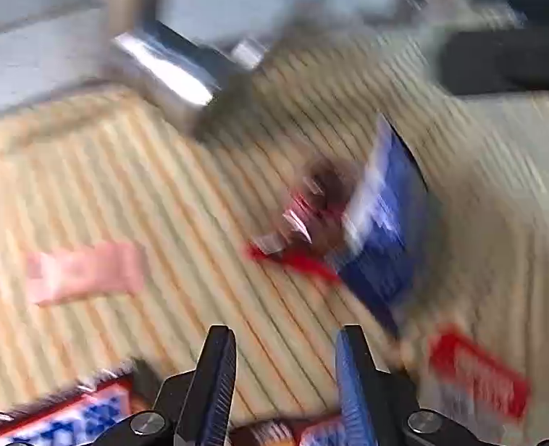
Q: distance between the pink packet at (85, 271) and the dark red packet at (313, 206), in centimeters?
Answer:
10.2 centimeters
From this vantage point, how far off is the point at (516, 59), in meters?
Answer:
0.095 meters
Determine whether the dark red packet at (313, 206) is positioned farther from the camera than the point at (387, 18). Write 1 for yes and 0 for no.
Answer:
0
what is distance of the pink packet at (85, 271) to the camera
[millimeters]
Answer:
177 millimeters
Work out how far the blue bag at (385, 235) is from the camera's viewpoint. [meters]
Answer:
0.183 meters
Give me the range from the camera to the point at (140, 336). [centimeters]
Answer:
17.1 centimeters
